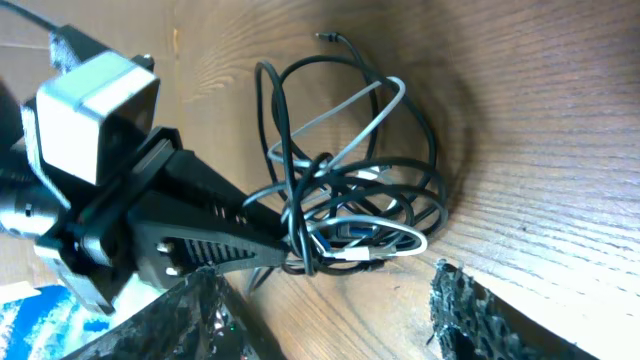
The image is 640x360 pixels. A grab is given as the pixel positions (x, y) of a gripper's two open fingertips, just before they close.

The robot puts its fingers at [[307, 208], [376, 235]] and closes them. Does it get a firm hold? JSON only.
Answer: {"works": true}

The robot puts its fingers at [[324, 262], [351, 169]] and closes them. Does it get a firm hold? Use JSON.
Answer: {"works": false, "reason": "slips"}

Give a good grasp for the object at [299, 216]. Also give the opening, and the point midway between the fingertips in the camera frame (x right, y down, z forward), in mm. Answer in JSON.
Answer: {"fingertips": [[307, 151], [337, 120]], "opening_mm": 36, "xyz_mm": [2, -24, 184]}

